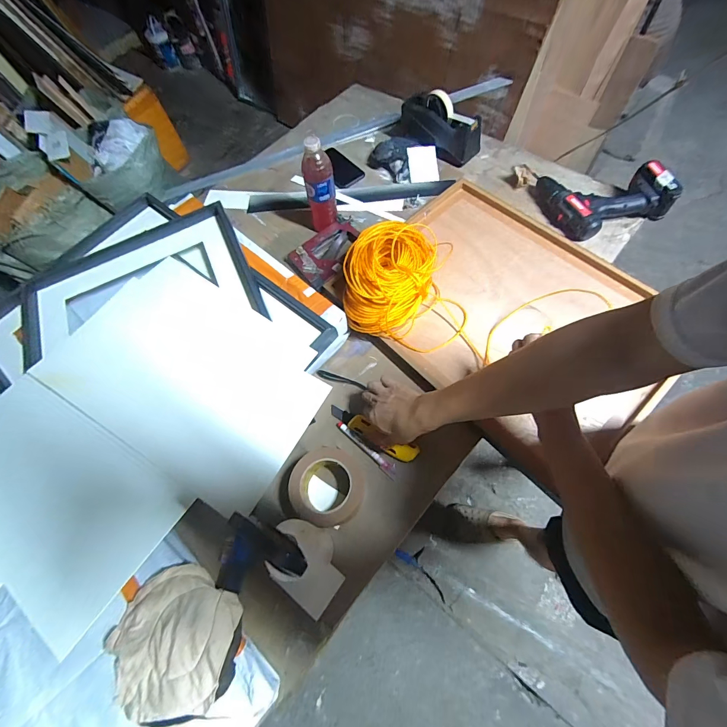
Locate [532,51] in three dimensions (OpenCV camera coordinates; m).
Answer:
(0.630, -1.161, 1.311)

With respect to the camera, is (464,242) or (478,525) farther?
(478,525)

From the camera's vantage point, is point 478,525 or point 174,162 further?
point 174,162

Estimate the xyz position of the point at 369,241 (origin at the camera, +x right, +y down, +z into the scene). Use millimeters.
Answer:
(12, -228, 659)

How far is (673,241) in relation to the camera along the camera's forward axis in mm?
1712

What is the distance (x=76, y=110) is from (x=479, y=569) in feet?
7.188

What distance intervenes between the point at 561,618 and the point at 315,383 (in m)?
1.177

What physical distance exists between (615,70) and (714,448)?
1.827 m

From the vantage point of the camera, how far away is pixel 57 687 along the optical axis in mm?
454

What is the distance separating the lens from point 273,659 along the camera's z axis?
19.53 inches

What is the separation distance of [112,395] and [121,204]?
0.978m

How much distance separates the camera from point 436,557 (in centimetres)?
117.7

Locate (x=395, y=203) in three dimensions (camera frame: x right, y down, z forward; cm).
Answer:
(7.6, -38.4, 84.7)

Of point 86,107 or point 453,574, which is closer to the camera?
point 453,574

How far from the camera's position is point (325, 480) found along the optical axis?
59.5 cm

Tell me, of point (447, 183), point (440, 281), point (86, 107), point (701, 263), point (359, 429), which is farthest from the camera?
point (701, 263)

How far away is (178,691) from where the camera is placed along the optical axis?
43.7cm

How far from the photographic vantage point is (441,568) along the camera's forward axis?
1.163 m

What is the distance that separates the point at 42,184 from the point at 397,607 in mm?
1816

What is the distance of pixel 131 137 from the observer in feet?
4.020

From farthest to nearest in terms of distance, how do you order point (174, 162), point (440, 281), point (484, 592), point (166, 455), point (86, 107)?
point (174, 162) → point (86, 107) → point (484, 592) → point (440, 281) → point (166, 455)

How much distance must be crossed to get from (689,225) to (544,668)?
2.035m

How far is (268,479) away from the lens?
0.484 metres
